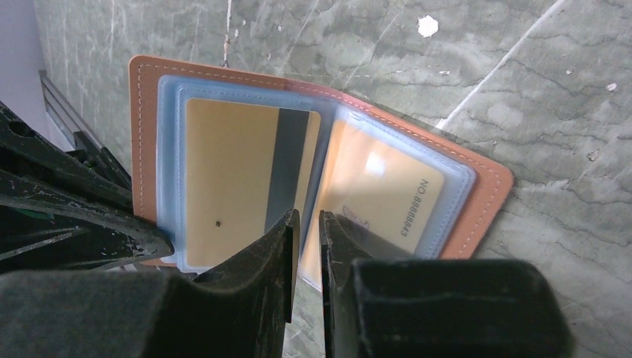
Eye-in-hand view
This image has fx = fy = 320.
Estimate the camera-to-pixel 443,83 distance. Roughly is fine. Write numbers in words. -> one hundred eleven millimetres
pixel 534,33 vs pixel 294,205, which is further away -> pixel 294,205
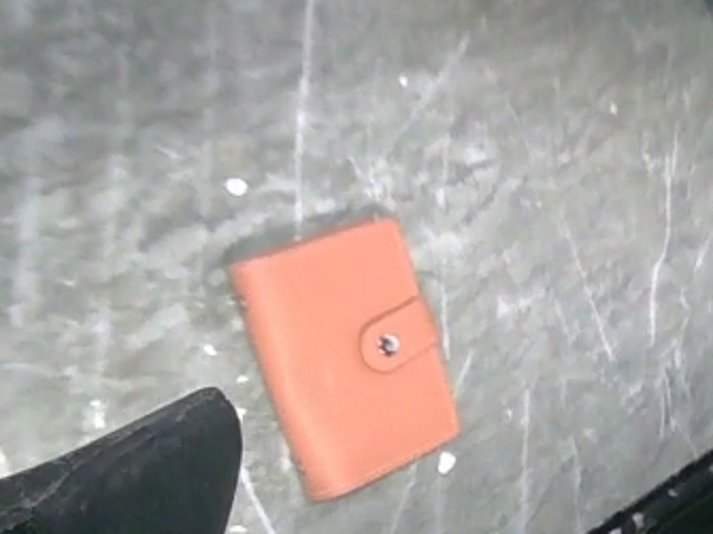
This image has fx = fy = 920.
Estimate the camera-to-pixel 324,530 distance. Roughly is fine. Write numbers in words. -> four hundred eight millimetres
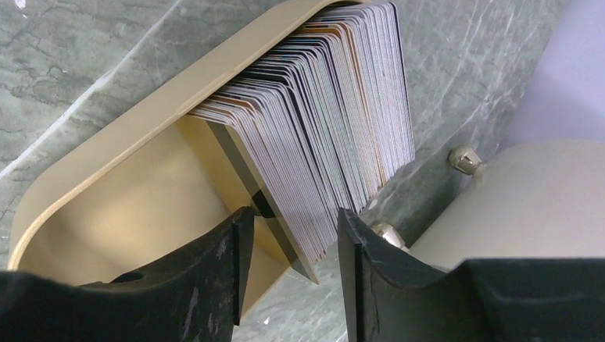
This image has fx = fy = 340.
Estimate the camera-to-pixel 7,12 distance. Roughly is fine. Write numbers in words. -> one hundred fourteen millimetres
